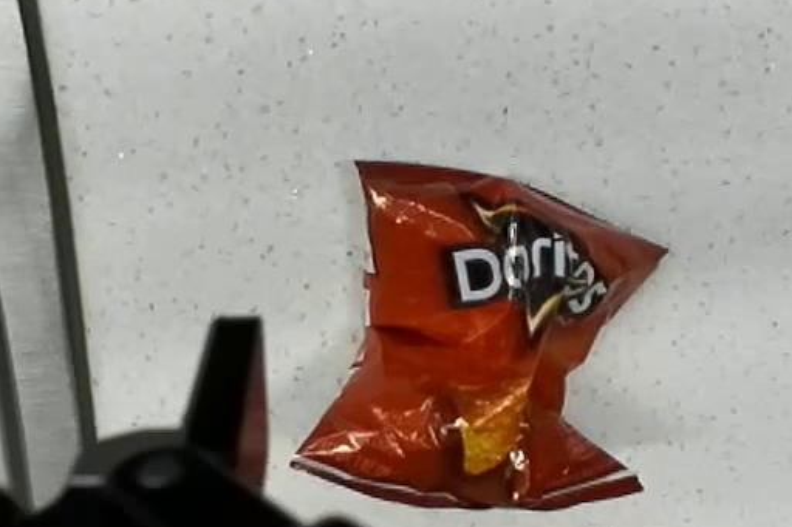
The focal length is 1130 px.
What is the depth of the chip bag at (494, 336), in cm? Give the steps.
Actual span ≈ 11.9 cm
Endpoints: (461, 507), (525, 185)
Apparent span = √((525 − 461)² + (507 − 185)²) = 328 px
Depth = focal length × actual span / apparent span = 1130 × 11.9 / 328 = 41.0 cm
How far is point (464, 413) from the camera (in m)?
0.390
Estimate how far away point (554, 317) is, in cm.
41.9
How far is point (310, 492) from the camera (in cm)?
48.1
